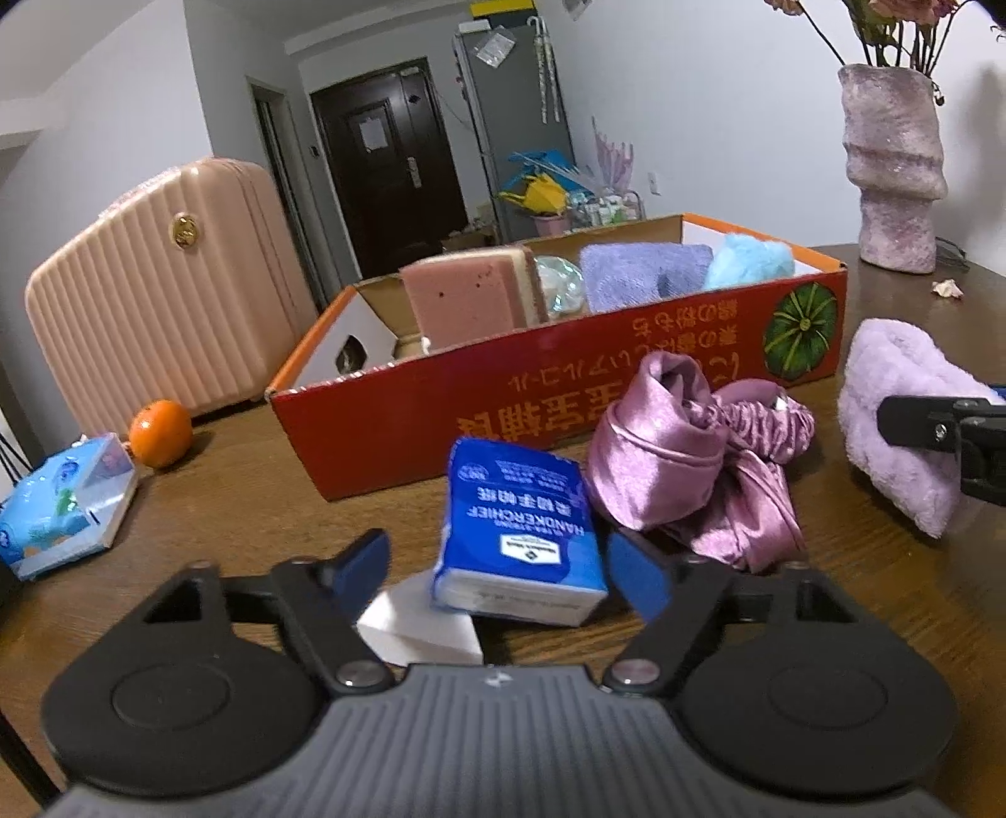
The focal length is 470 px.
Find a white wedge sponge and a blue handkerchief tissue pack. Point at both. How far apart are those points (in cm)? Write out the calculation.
White wedge sponge: at (414, 629), depth ~ 13.9 cm
Blue handkerchief tissue pack: at (518, 522), depth ~ 15.5 cm
Difference in the image plane ~ 4.7 cm
Depth difference = 15.5 - 13.9 = 1.6 cm
Distance = sqrt(difference in the image plane**2 + depth difference**2) = sqrt(4.7**2 + 1.6**2) = 5.0 cm
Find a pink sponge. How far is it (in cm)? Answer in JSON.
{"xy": [468, 302], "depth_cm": 23.3}
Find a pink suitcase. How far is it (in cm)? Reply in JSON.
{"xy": [157, 283], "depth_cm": 32.2}
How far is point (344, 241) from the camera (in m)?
4.175
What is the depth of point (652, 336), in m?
0.214
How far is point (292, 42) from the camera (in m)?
2.924
